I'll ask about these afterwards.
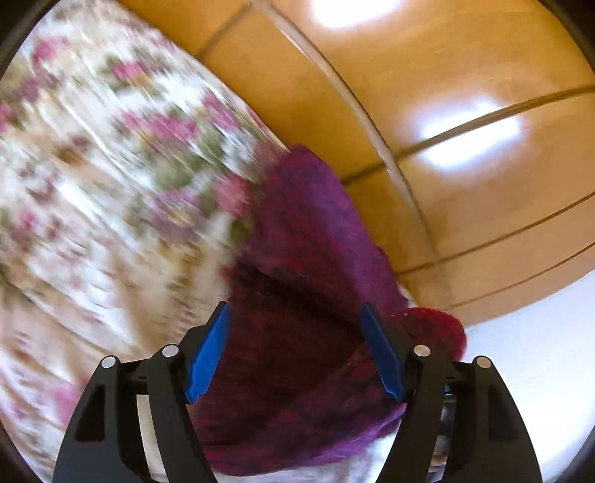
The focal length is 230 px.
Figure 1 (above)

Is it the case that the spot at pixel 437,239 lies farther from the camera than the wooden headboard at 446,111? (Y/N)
Y

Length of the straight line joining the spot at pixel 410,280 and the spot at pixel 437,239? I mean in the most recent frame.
It comes to 0.214 metres.

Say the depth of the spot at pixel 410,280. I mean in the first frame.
That's 0.714 metres.

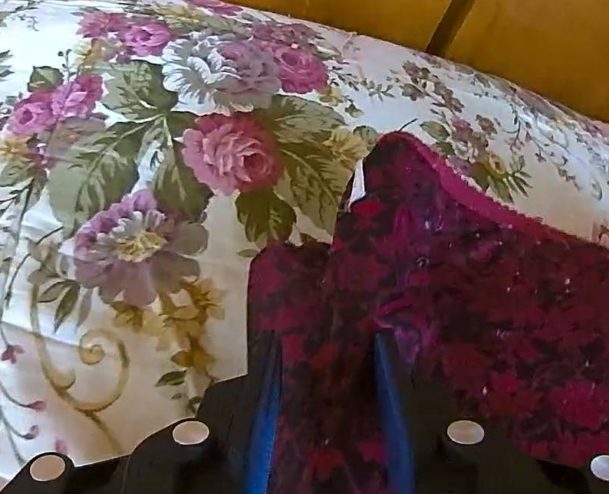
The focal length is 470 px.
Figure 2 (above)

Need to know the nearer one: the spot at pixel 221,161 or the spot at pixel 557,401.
The spot at pixel 557,401 sits closer.

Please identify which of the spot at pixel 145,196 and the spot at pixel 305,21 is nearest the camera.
That's the spot at pixel 145,196.

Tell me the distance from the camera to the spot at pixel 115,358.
Around 0.167 metres.

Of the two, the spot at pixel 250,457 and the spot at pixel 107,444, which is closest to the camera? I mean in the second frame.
The spot at pixel 250,457 is the nearer one.

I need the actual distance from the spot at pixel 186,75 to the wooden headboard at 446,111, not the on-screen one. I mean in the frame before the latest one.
About 0.427 metres apart.

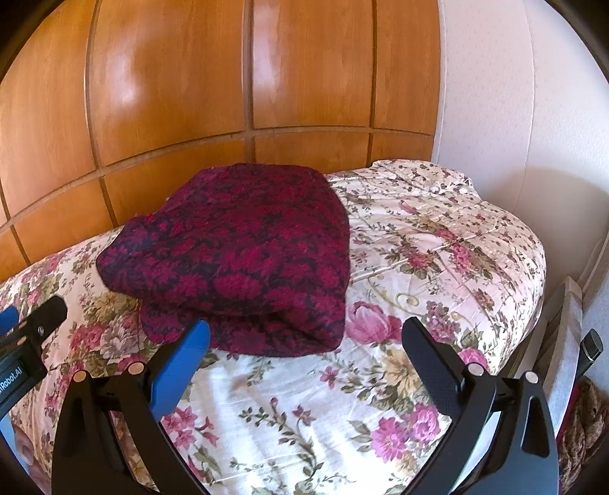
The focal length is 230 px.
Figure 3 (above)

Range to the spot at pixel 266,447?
Maybe 0.128 metres.

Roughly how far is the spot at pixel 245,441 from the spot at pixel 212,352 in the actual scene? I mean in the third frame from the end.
Around 0.109 metres.

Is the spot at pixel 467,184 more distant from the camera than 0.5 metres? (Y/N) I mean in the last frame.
Y

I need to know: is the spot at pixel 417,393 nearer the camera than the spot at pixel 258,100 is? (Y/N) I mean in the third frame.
Y

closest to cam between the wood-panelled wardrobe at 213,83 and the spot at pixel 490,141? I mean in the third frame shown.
Should be the wood-panelled wardrobe at 213,83.

